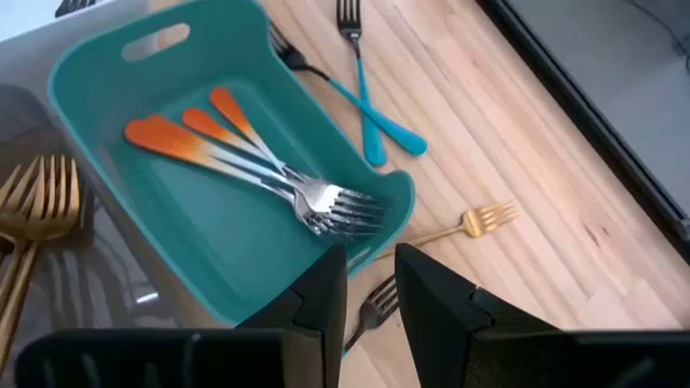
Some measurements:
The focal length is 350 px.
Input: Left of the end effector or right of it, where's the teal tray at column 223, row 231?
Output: Easy: left.
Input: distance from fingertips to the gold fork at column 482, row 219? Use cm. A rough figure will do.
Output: approx 25 centimeters
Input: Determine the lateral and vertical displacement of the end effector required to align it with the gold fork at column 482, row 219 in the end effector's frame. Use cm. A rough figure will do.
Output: Move 12 centimeters right and 8 centimeters down.
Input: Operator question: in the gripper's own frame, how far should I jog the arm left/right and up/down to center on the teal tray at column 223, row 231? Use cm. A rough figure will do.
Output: Move 10 centimeters left and 6 centimeters down.
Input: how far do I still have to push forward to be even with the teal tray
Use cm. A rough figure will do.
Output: About 14 centimeters along the axis.
